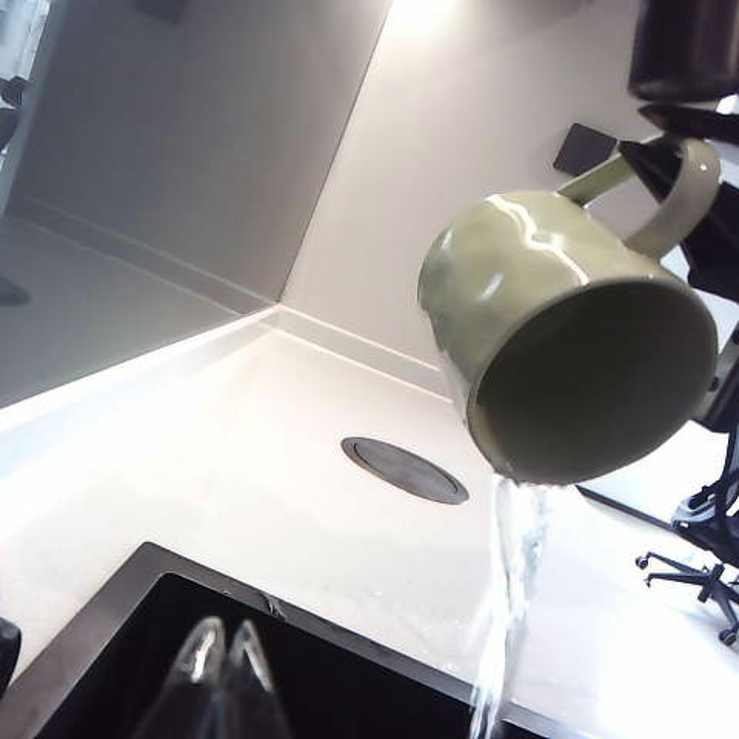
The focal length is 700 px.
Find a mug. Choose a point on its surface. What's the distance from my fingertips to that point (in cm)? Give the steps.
Where the fingertips would meet: at (228, 651), depth ~ 9.5 cm
Mug: at (579, 350), depth ~ 30.3 cm
Ahead = object depth - fingertip depth = 30.3 - 9.5 = 20.8 cm
Right of the fingertips ~ 13.2 cm
Down from the fingertips ~ -4.7 cm
Total distance = sqrt(ahead**2 + right**2 + down**2) = sqrt(20.8**2 + 13.2**2 + (-4.7)**2) = 25.1 cm
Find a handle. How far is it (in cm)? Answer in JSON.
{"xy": [688, 200], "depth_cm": 24.0}
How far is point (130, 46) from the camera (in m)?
0.497
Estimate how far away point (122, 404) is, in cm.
66.2
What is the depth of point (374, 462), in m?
0.840
